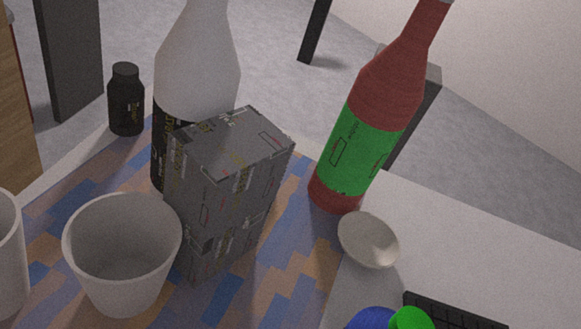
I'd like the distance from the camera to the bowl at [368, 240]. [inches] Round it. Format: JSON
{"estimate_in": 19}
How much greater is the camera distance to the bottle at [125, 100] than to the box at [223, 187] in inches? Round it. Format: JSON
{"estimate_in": 7}
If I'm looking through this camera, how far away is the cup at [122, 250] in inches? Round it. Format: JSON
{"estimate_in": 15}
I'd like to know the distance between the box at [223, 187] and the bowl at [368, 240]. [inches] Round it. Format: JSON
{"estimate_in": 11}
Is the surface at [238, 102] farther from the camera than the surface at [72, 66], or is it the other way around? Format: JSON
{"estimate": "surface at [238, 102]"}
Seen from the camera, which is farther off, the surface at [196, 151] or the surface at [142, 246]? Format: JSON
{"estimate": "surface at [142, 246]"}
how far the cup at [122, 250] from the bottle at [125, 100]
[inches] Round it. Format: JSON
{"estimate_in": 8}
